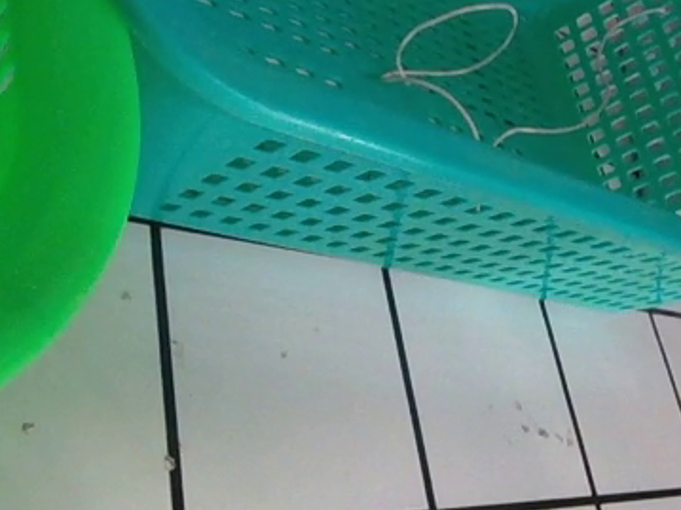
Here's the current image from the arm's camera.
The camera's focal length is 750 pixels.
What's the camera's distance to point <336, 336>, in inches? 10.7 inches
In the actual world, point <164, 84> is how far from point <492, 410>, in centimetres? 20.6 centimetres
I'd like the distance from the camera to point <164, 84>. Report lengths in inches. 6.0 inches
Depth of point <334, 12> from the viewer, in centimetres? 35.2 centimetres
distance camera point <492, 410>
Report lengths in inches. 12.0 inches
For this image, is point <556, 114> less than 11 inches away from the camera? No
